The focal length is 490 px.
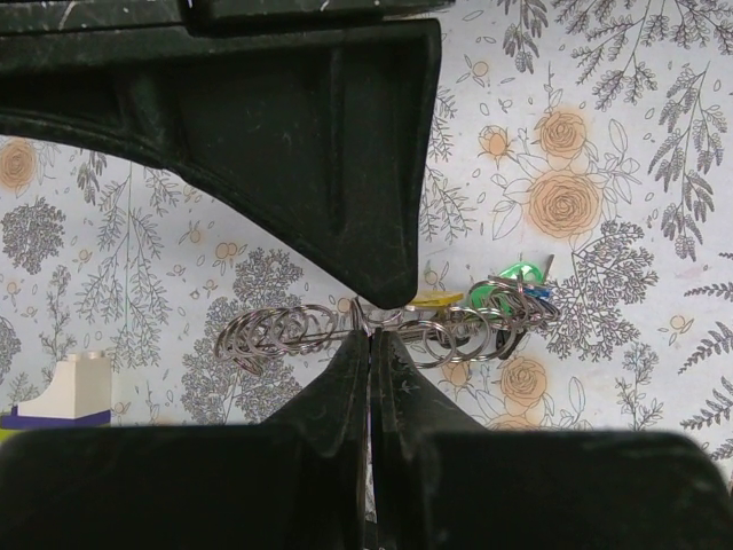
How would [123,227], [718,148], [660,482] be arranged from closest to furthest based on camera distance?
[660,482], [718,148], [123,227]

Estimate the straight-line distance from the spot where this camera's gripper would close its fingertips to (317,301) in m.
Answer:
0.18

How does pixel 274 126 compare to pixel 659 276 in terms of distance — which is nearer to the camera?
pixel 274 126

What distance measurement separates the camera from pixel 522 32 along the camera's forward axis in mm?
295

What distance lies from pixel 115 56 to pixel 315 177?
0.05m

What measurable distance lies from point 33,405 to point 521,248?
340 millimetres

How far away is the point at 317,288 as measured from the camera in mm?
323

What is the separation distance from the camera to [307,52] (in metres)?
0.10

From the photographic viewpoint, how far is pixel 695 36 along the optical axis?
269mm

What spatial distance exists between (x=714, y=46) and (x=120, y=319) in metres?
0.42

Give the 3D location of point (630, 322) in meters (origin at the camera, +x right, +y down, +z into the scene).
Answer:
(0.149, 0.027, 0.270)

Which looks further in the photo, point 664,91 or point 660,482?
point 664,91

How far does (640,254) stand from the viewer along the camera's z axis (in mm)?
271

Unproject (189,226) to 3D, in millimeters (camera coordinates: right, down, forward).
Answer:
(-125, -34, 352)

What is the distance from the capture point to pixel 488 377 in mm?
290

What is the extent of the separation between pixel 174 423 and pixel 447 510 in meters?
0.36

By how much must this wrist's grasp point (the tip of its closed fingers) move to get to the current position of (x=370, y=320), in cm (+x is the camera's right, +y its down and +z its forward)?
(-0.1, 0.8, 15.7)

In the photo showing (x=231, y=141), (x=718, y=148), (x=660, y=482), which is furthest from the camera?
(x=718, y=148)

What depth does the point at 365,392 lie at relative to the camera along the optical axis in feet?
0.31

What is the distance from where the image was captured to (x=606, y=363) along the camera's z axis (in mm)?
273

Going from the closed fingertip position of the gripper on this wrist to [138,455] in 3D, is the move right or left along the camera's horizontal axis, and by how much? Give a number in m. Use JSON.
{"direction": "left", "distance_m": 0.018}

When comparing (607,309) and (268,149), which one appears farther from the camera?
(607,309)

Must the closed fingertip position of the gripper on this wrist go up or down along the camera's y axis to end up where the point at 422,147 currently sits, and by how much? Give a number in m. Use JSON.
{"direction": "up", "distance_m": 0.052}

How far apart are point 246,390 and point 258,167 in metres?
0.25

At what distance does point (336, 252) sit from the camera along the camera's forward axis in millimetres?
134

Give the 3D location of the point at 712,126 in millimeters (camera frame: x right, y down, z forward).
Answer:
(192, -82, 264)

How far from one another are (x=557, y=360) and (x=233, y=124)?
0.23 meters
